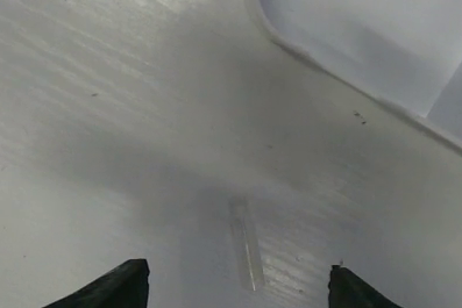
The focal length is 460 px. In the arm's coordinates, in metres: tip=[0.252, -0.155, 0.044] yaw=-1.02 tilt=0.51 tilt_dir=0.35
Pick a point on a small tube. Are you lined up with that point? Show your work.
Small tube: at (242, 224)
Going straight down, the gripper lands at: (229, 232)
Offset right in the picture ~ 0.006 m
Offset up in the picture ~ 0.004 m
Picture right, in the arm's axes = (cos(yaw), sin(yaw)) = (cos(-1.02), sin(-1.02)) = (0.523, -0.852)
Picture up, in the arm's axes = (-sin(yaw), cos(yaw)) = (0.852, 0.523)
Move = offset right * picture right + offset up * picture up = 0.006 * (0.523, -0.852) + 0.004 * (0.852, 0.523) = (0.007, -0.003) m
Goal = tip + move = (0.252, -0.155) + (0.007, -0.003) = (0.259, -0.158) m
Distance to move = sqrt(0.007**2 + (-0.003)**2) = 0.008 m
Lined up (within 0.02 m)? 0.008 < 0.02, so yes
